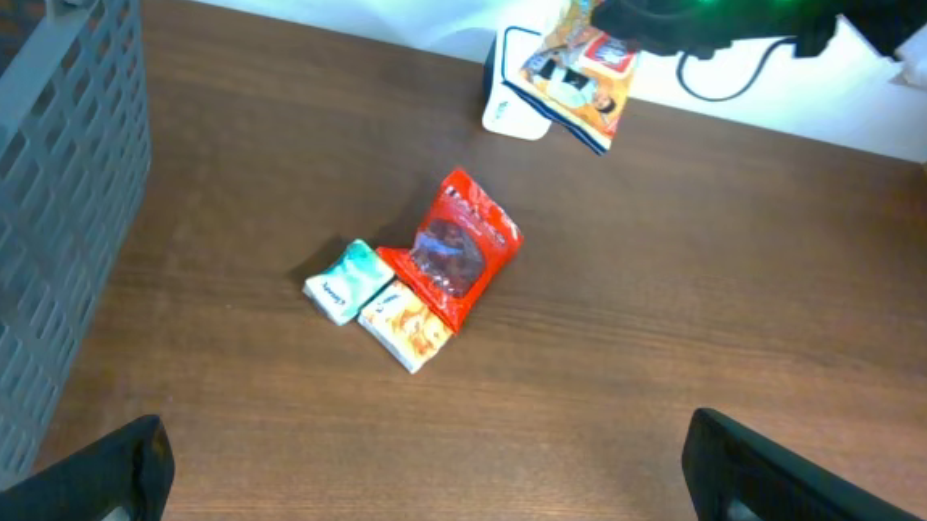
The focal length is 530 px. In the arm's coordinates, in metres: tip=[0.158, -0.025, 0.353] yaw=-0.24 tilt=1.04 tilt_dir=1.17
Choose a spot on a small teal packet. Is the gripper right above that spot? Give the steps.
Small teal packet: at (345, 286)
Where the gripper would land: below the image
Error right in the image ≈ 0.009 m
Error up in the image ≈ 0.212 m
Image right, in the arm's axes = (cos(yaw), sin(yaw)) = (cos(-0.24), sin(-0.24)) = (0.971, -0.238)
Image up, in the arm's axes = (-sin(yaw), cos(yaw)) = (0.238, 0.971)
Move = error right · image right + error up · image up = 0.009 · (0.971, -0.238) + 0.212 · (0.238, 0.971) = (0.059, 0.204) m
Goal = tip + move = (0.158, -0.025) + (0.059, 0.204) = (0.217, 0.179) m
Length of the move = √(0.059² + 0.204²) = 0.212 m
Lined up (within 0.02 m)? 0.212 ≥ 0.02, so no
